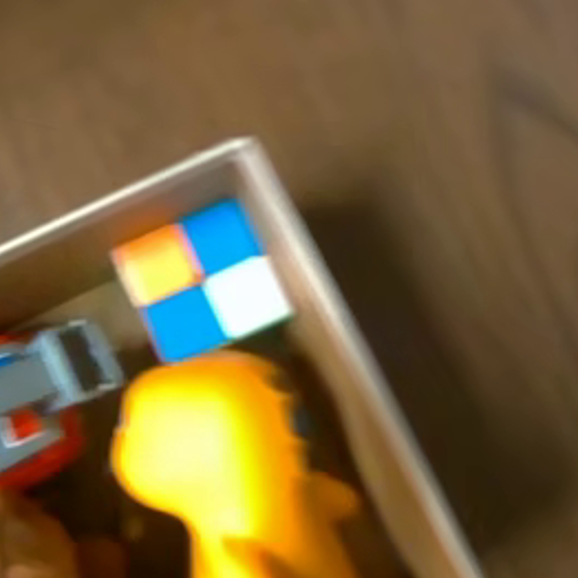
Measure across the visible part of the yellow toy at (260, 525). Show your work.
True size ≈ 5.9 cm
Opposite edges: (192, 571), (332, 479)
Size in the image = sqrt((332 - 192)^2 + (571 - 479)^2) = 168 px
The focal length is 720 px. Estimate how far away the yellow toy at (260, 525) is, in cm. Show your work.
Depth = focal length * true size / size in the image = 720 * 5.9 / 168 = 25.3 cm
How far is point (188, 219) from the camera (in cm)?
26.6
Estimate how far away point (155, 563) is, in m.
0.292
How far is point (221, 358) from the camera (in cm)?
24.6
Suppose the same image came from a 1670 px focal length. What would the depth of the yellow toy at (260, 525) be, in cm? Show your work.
Depth = focal length * true size / size in the image = 1670 * 5.9 / 168 = 58.6 cm
